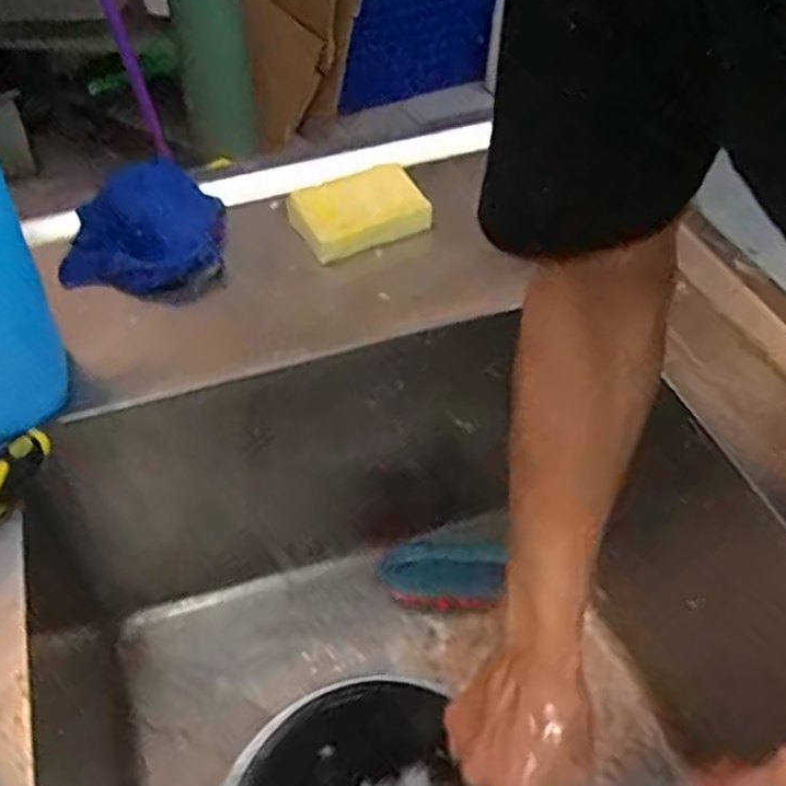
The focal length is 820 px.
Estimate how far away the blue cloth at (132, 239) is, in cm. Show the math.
Edges: (59, 265), (224, 265)
Real size ~ 14.1 cm
Size in pixels = 224 - 59 = 165 px
Distance from the camera = focal length * real size / size in pixels = 820 * 14.1 / 165 = 70.1 cm
